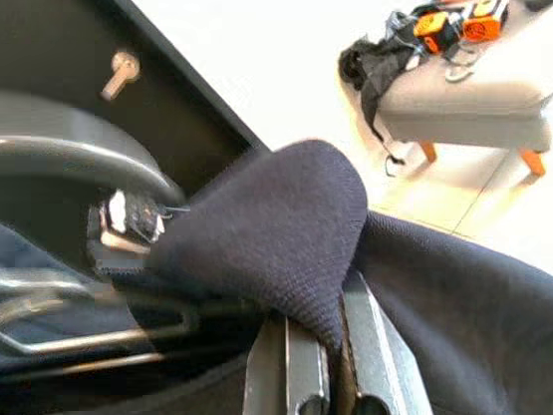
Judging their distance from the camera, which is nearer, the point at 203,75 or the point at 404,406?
the point at 404,406

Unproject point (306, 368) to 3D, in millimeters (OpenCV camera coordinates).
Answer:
(5, 27, 67)

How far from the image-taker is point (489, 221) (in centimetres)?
107.7

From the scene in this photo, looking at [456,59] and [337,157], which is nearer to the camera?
[337,157]

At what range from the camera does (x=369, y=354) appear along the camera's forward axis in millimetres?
68

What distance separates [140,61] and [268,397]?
3.707 feet

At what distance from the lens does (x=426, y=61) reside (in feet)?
3.460

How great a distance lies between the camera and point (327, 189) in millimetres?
91

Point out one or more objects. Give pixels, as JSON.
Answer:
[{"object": "white wall", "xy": [266, 50]}]

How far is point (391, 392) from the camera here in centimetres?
6.4

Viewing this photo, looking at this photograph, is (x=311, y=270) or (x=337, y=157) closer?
(x=311, y=270)

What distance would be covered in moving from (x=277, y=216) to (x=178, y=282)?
0.033 meters

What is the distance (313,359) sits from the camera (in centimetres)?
6.8

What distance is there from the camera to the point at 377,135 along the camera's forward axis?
3.924 feet

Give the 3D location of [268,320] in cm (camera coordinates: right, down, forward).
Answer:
(-0.1, 2.1, 7.5)

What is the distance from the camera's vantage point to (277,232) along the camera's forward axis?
83 mm

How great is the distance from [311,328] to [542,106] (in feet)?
3.248

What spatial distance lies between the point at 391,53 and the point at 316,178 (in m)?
1.129
